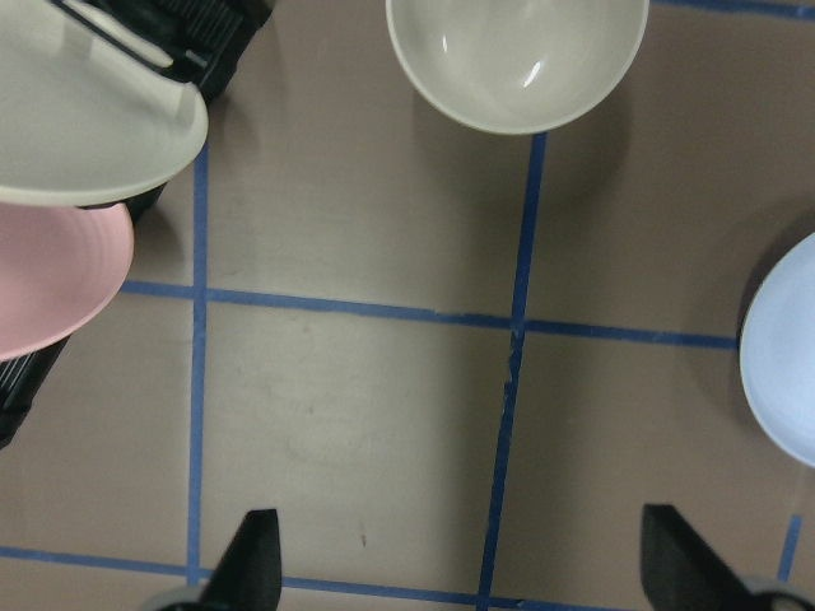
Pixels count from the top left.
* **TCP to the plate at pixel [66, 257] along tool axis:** 9.3 inches.
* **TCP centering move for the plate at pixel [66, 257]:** 9.5 inches left, then 2.5 inches up.
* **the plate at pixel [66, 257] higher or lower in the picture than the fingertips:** Higher.
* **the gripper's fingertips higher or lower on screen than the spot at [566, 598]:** Higher.
